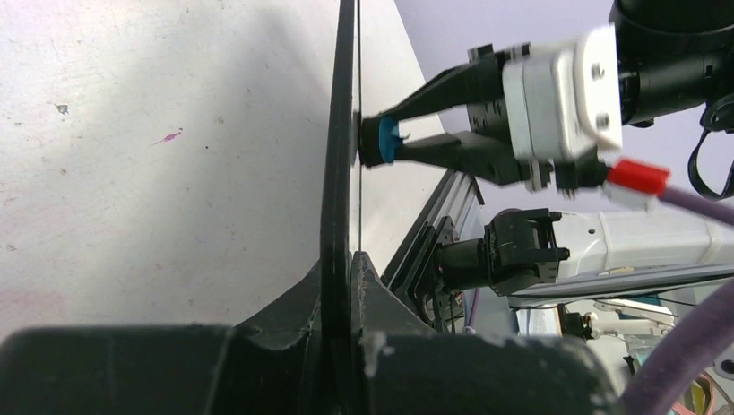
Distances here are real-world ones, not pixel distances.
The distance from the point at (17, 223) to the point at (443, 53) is 649 mm.
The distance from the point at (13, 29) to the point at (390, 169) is 355 mm.
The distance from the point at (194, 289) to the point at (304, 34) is 272 mm.
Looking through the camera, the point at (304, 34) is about 380 mm away.
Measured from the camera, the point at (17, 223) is 157 mm away.
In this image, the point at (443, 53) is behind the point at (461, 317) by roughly 140 mm.
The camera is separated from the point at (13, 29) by 173 mm.
